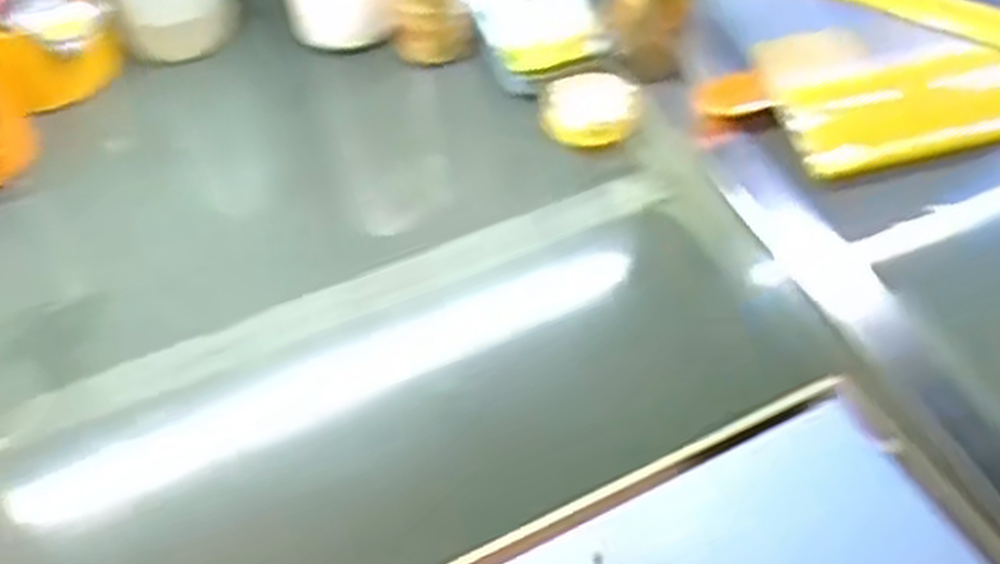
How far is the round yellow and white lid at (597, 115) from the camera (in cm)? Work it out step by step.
Opposite edges: (539, 109), (643, 109)
True span ≈ 6.3 cm
Span in the image = 643 - 539 = 104 px
Focal length ≈ 1050 px
Distance from the camera = focal length × true span / span in the image = 1050 × 6.3 / 104 = 63.6 cm
